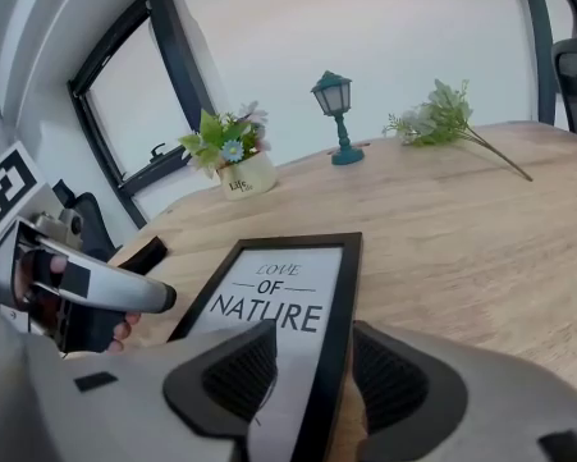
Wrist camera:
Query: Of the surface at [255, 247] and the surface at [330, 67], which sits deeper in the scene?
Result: The surface at [330, 67], by depth.
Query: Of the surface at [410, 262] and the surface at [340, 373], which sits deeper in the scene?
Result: The surface at [410, 262], by depth.
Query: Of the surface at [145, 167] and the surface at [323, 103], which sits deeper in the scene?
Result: The surface at [145, 167], by depth.
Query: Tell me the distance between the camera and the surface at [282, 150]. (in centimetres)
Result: Roughly 86.8 cm.
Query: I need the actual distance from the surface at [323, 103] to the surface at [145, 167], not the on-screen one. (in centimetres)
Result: It comes to 120.8 cm.
